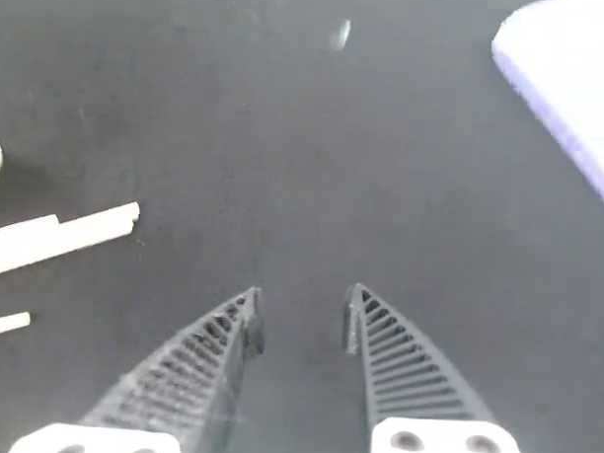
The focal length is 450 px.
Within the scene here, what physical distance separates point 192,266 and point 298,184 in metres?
0.08

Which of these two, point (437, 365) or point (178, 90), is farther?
point (178, 90)

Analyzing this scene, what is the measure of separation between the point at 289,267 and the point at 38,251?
0.12 m

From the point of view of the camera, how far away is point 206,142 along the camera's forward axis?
0.827ft

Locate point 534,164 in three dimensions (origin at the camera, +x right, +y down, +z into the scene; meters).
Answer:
(0.150, -0.040, 0.294)

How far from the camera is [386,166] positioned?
270 millimetres

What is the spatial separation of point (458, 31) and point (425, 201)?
0.542 ft

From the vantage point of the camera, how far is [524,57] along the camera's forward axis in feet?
1.05

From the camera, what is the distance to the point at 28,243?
203 mm

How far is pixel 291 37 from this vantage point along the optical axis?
0.31 metres

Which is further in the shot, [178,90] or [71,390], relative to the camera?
[178,90]

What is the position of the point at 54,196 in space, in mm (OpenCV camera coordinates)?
(-122, -15, 219)

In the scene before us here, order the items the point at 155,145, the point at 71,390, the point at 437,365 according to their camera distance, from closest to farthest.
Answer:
the point at 437,365, the point at 71,390, the point at 155,145

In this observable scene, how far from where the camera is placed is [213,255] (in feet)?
0.72

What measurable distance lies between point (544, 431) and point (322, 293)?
12.1 cm

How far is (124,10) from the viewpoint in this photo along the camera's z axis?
0.951 ft

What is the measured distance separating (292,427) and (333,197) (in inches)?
4.72

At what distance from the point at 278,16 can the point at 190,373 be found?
11.27 inches

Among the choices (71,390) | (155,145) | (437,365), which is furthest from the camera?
(155,145)

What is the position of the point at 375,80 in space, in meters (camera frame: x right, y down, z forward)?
(0.050, -0.099, 0.304)

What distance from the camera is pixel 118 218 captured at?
218 mm

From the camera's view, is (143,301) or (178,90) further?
(178,90)

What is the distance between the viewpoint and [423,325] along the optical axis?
0.741 ft
